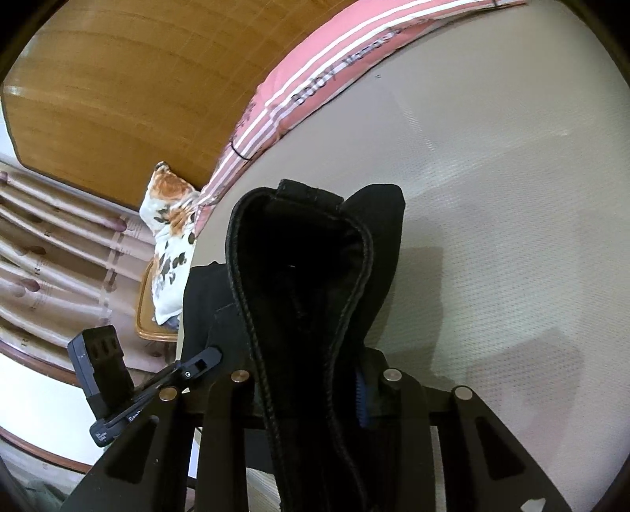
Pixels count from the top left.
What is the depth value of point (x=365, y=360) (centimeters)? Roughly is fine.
9 cm
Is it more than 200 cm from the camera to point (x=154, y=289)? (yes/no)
no
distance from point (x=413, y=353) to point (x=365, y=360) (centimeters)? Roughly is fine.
8 cm
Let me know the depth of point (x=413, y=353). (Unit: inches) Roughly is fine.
6 in
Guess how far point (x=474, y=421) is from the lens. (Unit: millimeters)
52 mm
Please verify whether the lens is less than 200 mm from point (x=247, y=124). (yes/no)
no
